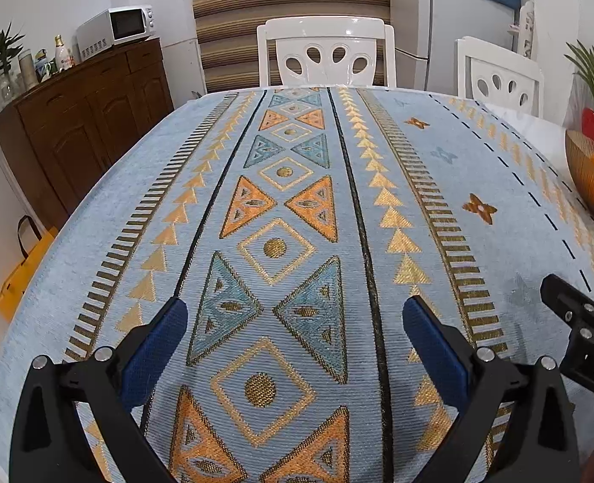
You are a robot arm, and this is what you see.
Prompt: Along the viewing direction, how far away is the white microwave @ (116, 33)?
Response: Maybe 0.824 m.

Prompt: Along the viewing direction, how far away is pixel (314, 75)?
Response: Maybe 0.589 m.

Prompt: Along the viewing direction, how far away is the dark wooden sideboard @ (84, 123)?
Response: Maybe 0.809 m.

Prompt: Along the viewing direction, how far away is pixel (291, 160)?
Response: Maybe 0.274 m.

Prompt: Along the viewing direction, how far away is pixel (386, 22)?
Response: Maybe 1.165 m.

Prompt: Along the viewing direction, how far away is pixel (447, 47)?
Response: Maybe 0.773 m.

